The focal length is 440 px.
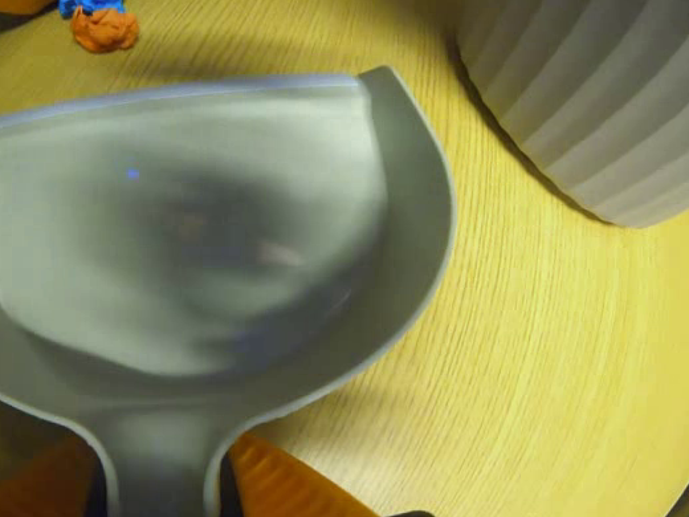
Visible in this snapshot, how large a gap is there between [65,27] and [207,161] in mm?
152

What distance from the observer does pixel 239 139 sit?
16.5cm

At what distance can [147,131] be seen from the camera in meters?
0.156

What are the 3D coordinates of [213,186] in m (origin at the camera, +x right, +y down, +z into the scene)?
(-0.051, -0.033, 0.161)

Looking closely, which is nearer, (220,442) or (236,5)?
(220,442)

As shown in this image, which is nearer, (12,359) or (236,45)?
(12,359)

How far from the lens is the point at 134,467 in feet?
0.299

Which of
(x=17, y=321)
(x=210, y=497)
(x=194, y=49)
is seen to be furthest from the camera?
(x=194, y=49)

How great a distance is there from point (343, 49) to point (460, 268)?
14.1cm

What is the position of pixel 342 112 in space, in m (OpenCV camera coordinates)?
(0.003, -0.070, 0.176)

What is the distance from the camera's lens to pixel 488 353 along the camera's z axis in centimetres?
17.6

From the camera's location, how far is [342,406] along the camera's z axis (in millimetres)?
155

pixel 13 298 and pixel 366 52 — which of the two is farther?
pixel 366 52

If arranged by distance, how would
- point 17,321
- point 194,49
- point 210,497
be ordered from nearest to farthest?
1. point 210,497
2. point 17,321
3. point 194,49

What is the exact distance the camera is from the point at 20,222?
0.139 m

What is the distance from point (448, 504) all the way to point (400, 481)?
0.031 meters

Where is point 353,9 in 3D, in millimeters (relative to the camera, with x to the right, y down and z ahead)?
(23, -169, 225)

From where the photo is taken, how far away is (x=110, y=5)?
171mm

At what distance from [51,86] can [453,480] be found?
29.0 centimetres

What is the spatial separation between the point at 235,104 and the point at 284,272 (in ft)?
0.269

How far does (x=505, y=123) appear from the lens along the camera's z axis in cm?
20.6

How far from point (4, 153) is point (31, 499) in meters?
0.167

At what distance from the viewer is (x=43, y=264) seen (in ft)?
0.455
